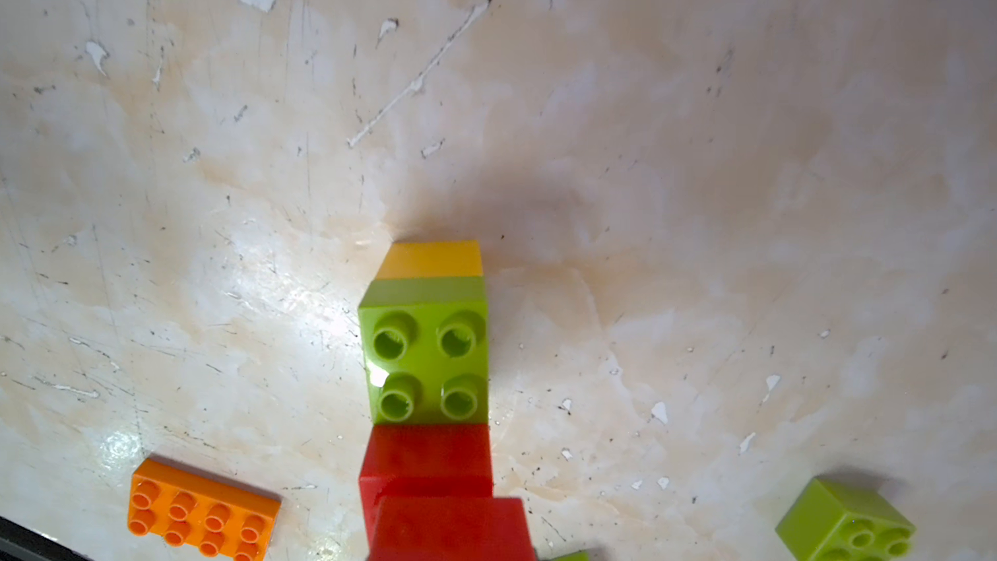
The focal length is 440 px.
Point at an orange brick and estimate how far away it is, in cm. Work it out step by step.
Pixel: (199, 511)
Endpoints: (130, 493), (270, 536)
Apparent span = sqrt((270 - 130)**2 + (536 - 493)**2) = 146 px
Physical span ~ 6.2 cm
Distance = focal length * physical span / apparent span = 440 * 6.2 / 146 = 18.7 cm
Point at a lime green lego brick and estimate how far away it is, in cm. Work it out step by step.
Pixel: (423, 319)
Endpoints: (363, 352), (488, 349)
Apparent span = sqrt((488 - 363)**2 + (352 - 349)**2) = 125 px
Physical span ~ 3.1 cm
Distance = focal length * physical span / apparent span = 440 * 3.1 / 125 = 10.9 cm
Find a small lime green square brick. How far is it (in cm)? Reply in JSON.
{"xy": [841, 528], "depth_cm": 18.1}
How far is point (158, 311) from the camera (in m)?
0.17
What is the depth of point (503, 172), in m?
0.15
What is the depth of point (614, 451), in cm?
19.2
